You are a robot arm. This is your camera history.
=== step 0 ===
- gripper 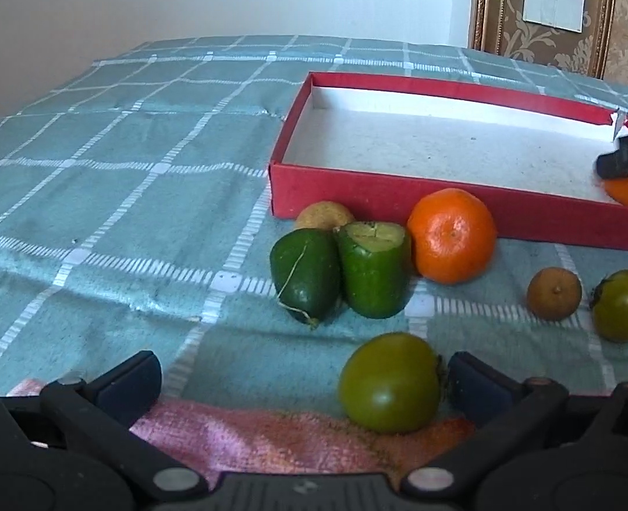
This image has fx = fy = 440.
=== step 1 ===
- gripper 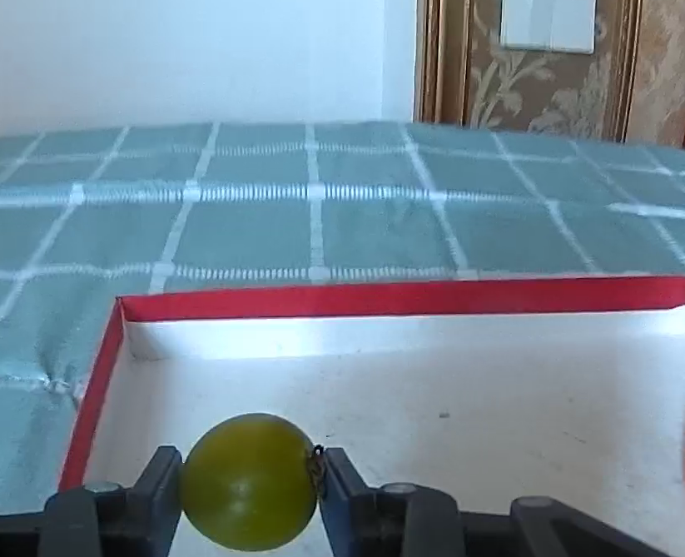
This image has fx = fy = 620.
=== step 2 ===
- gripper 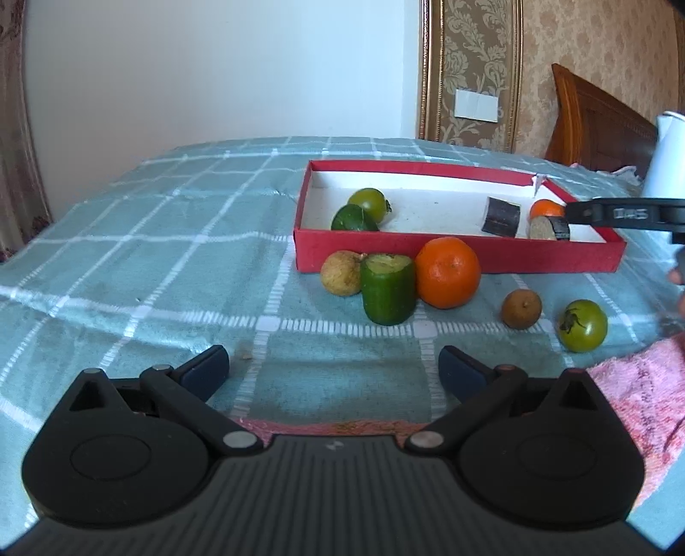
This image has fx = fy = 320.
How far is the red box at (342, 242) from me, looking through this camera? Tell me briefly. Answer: Around 20.7 cm.
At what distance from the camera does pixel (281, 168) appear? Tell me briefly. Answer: Its depth is about 45.2 cm.
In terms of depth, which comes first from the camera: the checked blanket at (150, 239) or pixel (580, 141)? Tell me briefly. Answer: The closer one is the checked blanket at (150, 239).
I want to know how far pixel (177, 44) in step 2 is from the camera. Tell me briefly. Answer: The camera is 63.5 cm from pixel (177, 44) in step 2.
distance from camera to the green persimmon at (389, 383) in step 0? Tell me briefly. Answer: 12.8 cm or so.
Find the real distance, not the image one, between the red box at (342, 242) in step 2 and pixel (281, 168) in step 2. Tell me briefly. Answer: Around 29.2 cm, point to point.
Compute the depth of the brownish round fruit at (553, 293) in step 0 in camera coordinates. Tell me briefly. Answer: Maybe 17.1 cm.
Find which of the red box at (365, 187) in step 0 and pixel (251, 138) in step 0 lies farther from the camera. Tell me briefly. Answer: Pixel (251, 138) in step 0 lies farther out.
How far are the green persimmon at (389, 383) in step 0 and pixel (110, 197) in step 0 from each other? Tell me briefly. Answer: Approximately 22.1 cm.
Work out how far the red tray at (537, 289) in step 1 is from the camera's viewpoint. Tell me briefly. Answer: That's 29.4 cm.
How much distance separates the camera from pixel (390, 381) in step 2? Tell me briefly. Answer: Roughly 14.7 cm.
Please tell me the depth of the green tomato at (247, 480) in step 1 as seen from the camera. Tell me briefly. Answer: Close to 12.8 cm.
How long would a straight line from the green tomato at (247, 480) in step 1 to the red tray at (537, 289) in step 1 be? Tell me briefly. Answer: Estimated: 20.6 cm.
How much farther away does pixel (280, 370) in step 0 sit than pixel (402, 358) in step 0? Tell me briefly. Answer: 3.2 cm, approximately.
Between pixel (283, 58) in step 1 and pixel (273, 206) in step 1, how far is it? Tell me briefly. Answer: roughly 44.4 cm
